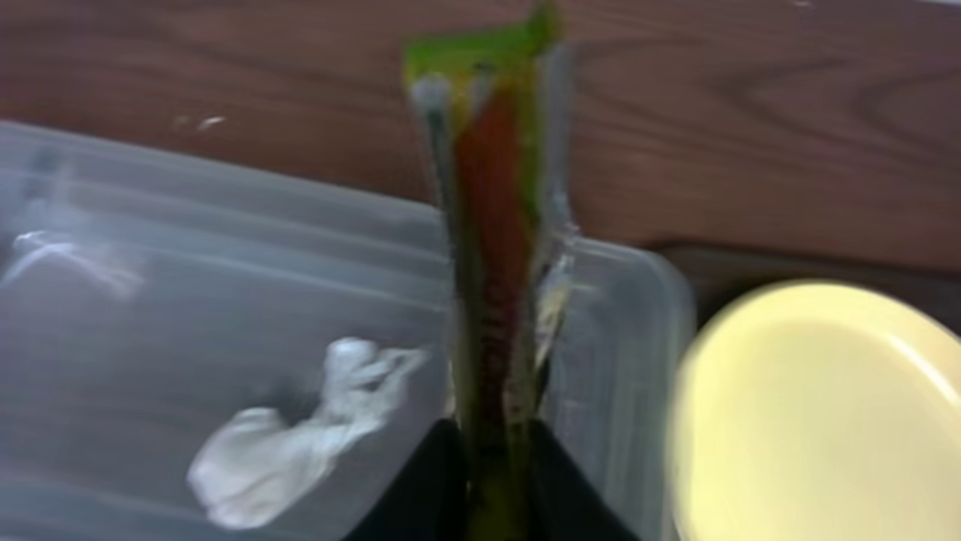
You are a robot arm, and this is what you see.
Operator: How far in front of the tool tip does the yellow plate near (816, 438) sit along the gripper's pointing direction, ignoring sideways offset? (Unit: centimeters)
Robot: 11.4 centimeters more.
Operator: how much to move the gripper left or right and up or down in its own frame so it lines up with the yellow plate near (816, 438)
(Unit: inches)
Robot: Move 6.7 inches to the right and 4.4 inches down.
